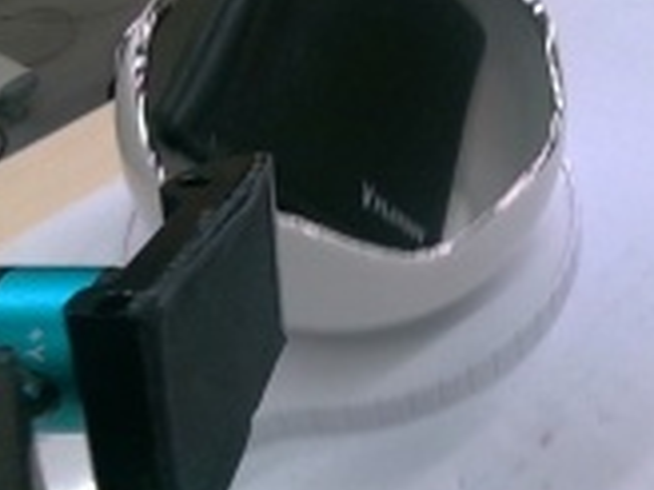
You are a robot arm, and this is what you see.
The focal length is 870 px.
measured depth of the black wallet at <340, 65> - 24.1 cm
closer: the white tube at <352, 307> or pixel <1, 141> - not in view
